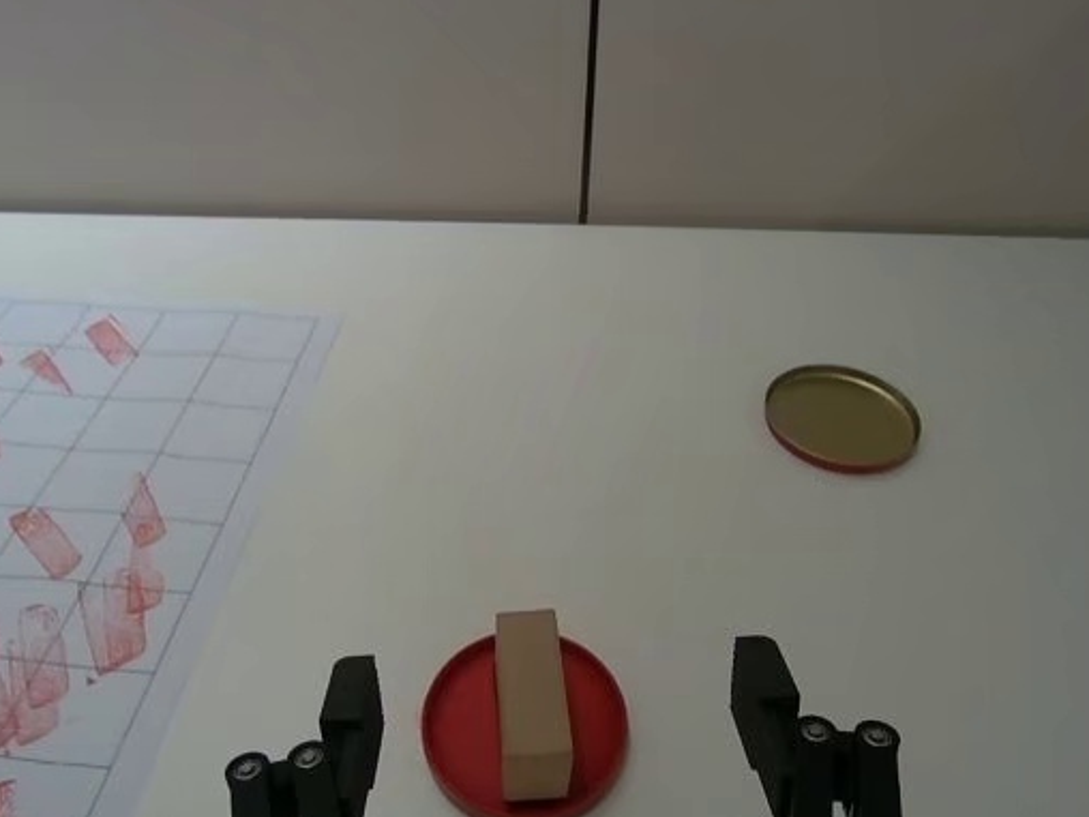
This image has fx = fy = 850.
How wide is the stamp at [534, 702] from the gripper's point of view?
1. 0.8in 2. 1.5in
1.
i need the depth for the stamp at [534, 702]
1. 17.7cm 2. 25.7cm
2.
